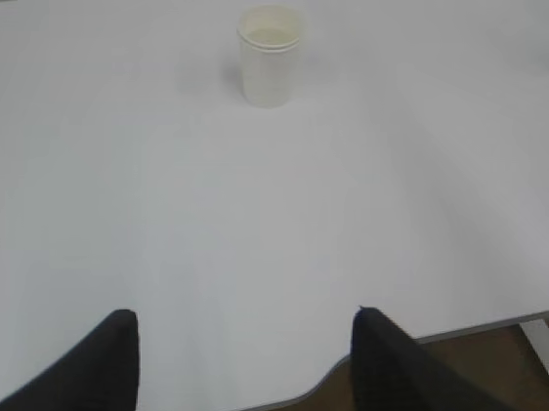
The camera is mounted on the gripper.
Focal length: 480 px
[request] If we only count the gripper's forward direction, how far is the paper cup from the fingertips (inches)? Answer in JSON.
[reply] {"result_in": 15.7}
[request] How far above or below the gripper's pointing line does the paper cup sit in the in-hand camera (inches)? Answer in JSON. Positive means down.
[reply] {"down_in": -2.1}
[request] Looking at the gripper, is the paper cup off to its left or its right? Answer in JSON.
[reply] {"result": "right"}
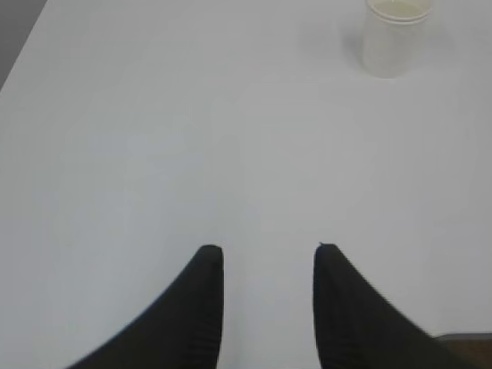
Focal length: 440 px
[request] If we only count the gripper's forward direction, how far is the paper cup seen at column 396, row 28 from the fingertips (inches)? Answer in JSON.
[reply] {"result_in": 14.3}
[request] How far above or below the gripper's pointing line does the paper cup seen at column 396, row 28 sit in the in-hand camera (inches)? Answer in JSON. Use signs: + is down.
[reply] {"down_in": -1.5}
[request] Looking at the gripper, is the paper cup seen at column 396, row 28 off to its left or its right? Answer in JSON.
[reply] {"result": "right"}
